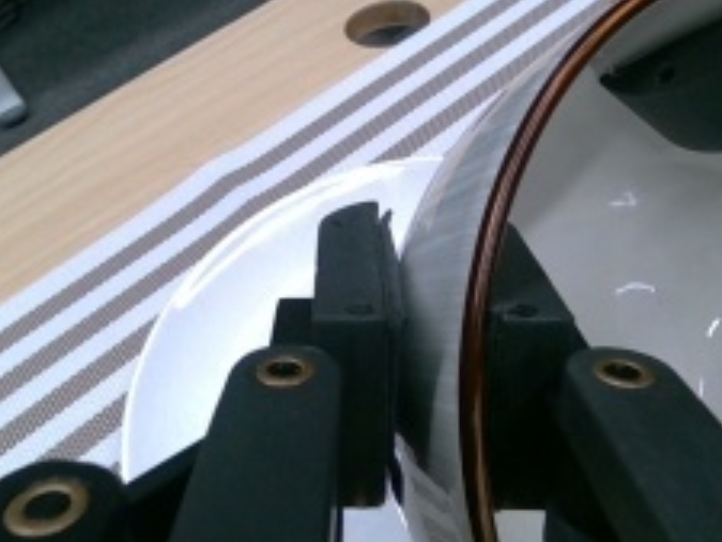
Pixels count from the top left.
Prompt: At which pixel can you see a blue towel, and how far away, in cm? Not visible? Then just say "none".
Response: none

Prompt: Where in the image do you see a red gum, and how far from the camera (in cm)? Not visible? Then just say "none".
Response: none

